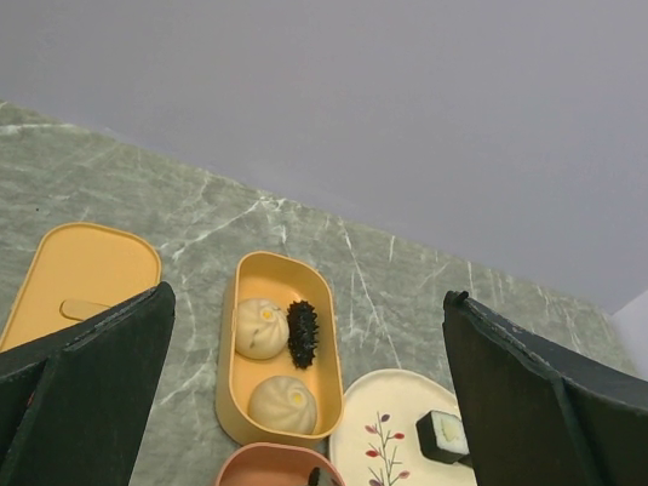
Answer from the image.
Which is further into the scene, the spot at pixel x=199, y=348 or the spot at pixel x=57, y=466? Answer in JSON. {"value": "spot at pixel x=199, y=348"}
Distance of the spot at pixel x=399, y=462 from camera < 0.7 m? Answer in JSON. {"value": true}
Q: distance between the spot at pixel x=399, y=462 and the spot at pixel x=148, y=18? [meters] Roughly is fine. Answer in JSON. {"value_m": 0.50}
Next: depth of the spot at pixel x=190, y=118 minus depth of the spot at pixel x=148, y=18. [meters] Roughly is fine. Answer in JSON. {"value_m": 0.08}
